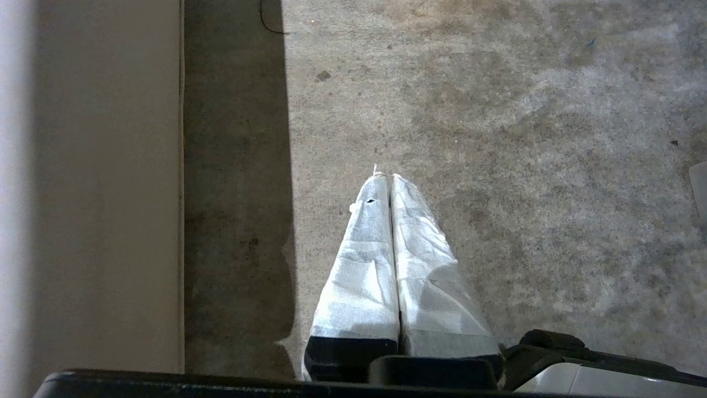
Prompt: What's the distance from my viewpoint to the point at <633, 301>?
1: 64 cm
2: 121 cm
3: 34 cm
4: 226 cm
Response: 1

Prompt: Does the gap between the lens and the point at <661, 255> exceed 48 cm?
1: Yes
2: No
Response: 1

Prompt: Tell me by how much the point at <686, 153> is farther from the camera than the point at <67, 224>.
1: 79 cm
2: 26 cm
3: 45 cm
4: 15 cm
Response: 3

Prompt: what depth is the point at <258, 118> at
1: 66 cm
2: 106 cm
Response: 1

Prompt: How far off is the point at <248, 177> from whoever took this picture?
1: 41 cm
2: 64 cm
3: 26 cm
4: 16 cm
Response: 2

